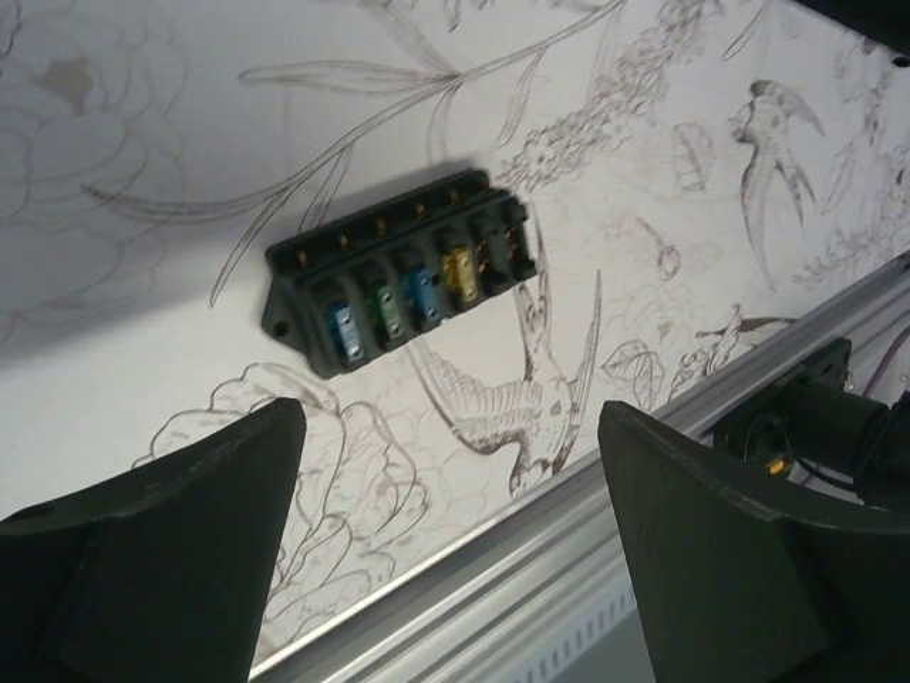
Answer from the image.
1. Does the end effector need a leftward or rightward shift to align with the aluminium rail at <569, 569>?
right
2. Give the horizontal offset in the image from the fingertips to the fuse box at <403, 271>. A rough figure will do. Write numbers in words.
left by one centimetre
3. Is the fuse box at <403, 271> beyond where the jaws end up after a 10 centimetres advance along their pointing direction? (yes/no)
no
4. From the fingertips, how far forward (along the gripper axis) is the aluminium rail at <569, 569>? A rough figure will do. Write numbers in words.
three centimetres
